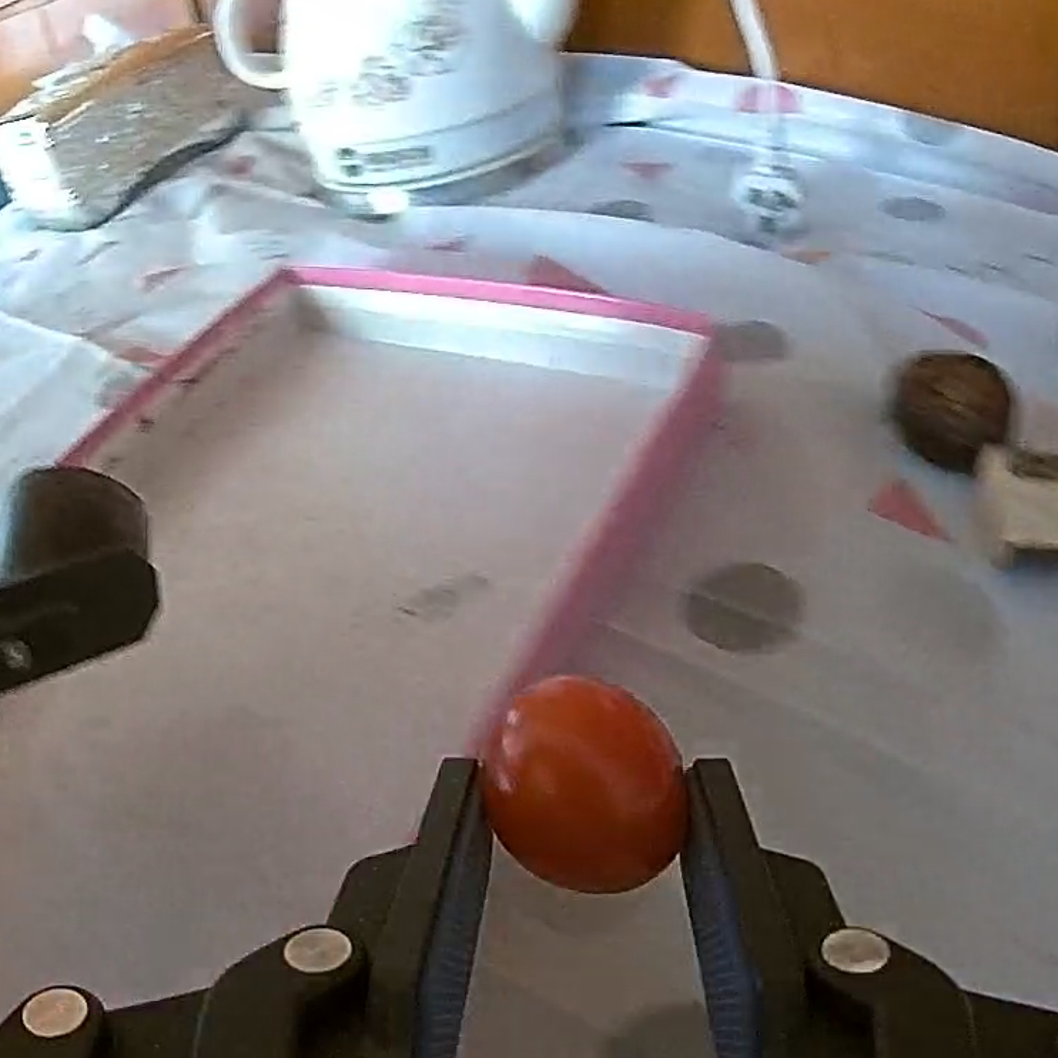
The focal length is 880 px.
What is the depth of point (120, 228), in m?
0.50
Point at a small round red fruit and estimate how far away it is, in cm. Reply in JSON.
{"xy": [585, 803], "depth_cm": 10.7}
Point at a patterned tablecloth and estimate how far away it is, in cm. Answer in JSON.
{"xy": [1031, 240], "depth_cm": 34.7}
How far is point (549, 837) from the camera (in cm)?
10.8
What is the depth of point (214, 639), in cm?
23.4
